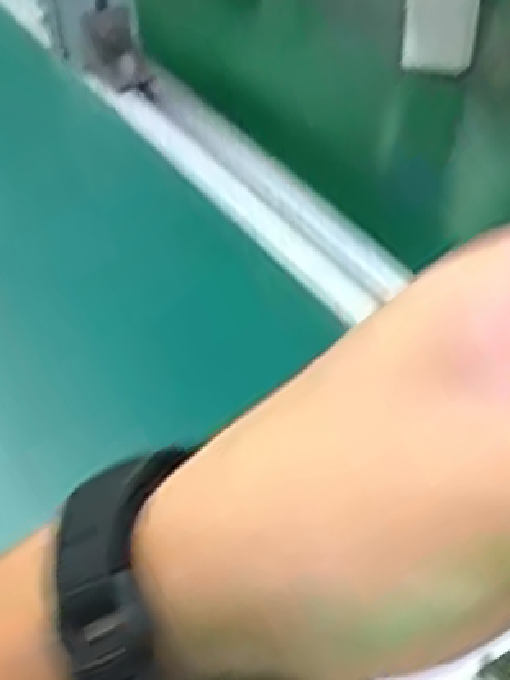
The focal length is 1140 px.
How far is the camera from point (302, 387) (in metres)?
0.193

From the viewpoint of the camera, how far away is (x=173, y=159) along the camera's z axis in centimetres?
67.8

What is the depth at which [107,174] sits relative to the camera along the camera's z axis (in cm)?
69.2

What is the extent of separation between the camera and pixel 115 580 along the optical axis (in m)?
0.195

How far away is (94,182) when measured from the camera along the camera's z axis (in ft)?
2.304

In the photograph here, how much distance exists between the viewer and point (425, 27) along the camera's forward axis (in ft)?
2.230

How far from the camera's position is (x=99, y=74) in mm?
698

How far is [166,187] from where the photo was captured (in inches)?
27.08

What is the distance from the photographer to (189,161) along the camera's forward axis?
689 mm
